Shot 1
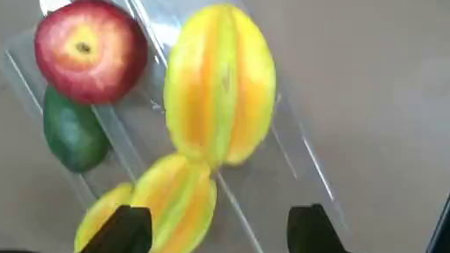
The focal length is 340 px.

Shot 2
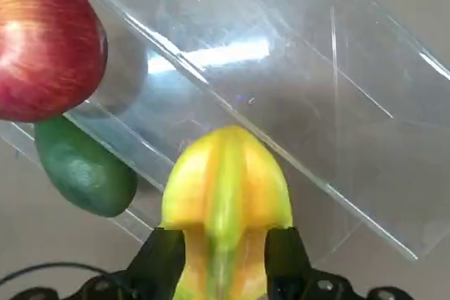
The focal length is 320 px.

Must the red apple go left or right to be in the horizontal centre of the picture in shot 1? Right.
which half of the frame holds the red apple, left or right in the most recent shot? Left.
